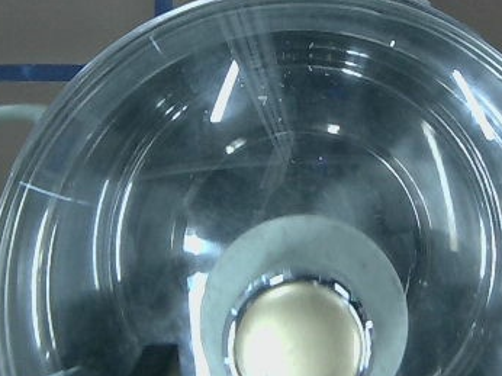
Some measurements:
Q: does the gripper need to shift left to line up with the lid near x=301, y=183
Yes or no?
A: Yes.
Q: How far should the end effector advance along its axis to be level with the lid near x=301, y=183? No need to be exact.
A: Approx. 19 cm.
